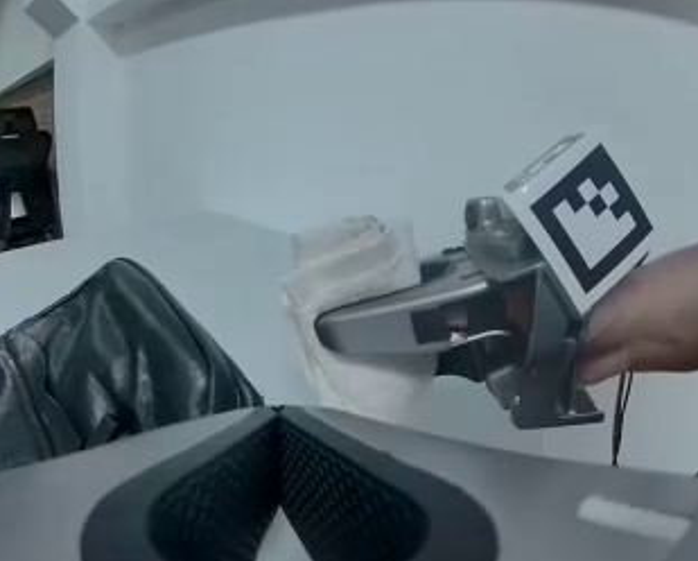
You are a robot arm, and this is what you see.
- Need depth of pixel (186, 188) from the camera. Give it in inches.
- 42.5 inches
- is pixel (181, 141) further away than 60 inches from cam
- No
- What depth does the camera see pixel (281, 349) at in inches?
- 18.0 inches
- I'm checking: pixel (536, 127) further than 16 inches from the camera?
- Yes
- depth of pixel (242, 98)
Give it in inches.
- 33.5 inches
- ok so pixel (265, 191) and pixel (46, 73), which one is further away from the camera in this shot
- Pixel (46, 73)
